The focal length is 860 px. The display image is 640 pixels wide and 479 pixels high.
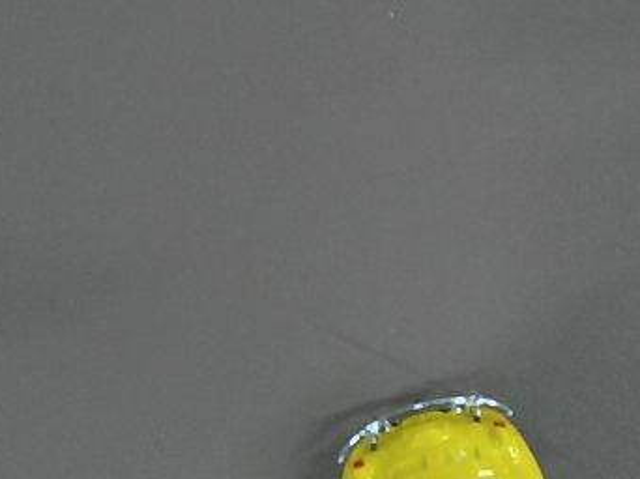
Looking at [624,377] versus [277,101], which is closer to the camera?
[624,377]

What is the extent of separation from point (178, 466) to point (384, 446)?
52mm

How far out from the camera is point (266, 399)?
0.214 meters

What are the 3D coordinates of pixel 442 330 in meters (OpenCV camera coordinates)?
(0.030, 0.023, 0.212)

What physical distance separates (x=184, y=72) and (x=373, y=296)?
3.03 inches

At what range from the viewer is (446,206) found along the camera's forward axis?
218 mm

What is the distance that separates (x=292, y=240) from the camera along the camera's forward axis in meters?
0.221

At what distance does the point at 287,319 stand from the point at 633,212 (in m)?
0.092

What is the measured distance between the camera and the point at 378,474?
19.1cm

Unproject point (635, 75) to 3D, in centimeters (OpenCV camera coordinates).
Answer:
(8.2, -4.3, 21.9)

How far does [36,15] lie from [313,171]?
0.085 m

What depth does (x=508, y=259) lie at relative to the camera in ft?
0.702

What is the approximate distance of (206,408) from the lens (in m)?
0.215

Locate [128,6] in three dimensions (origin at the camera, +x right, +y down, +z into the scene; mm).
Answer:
(-50, -61, 237)

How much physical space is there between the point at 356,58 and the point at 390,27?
0.041 feet

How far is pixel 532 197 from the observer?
0.710ft

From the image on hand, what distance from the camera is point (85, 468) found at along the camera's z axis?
21.5cm

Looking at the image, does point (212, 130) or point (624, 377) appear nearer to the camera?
point (624, 377)

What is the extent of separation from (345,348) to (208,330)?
0.034 meters

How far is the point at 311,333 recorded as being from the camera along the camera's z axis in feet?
0.708
